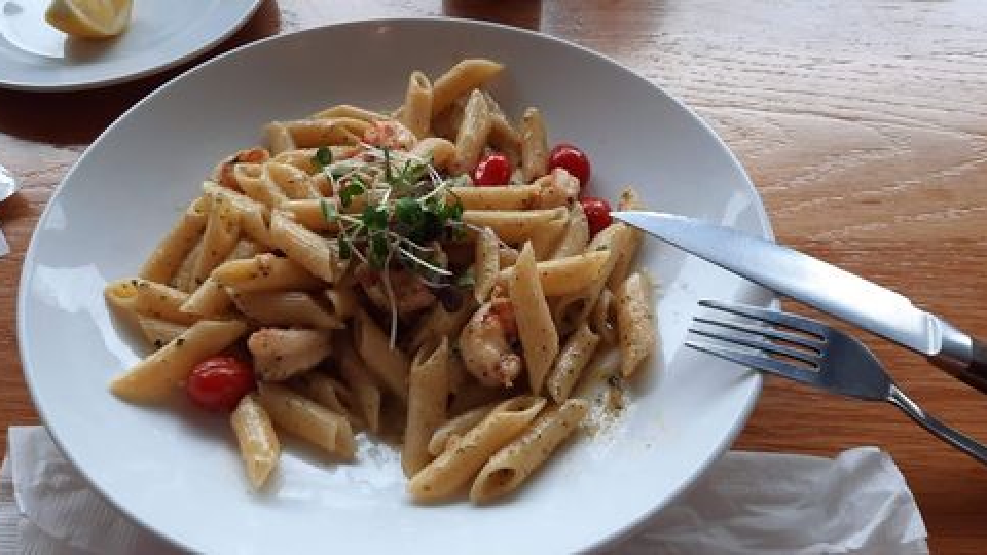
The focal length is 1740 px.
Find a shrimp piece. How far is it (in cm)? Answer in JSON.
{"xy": [492, 344], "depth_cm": 62.2}
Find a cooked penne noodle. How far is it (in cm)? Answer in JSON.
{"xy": [533, 319], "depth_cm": 62.4}
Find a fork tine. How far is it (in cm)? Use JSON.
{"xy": [759, 362], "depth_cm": 59.3}
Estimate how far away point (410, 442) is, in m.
0.617
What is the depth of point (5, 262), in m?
0.704
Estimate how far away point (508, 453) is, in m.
0.594
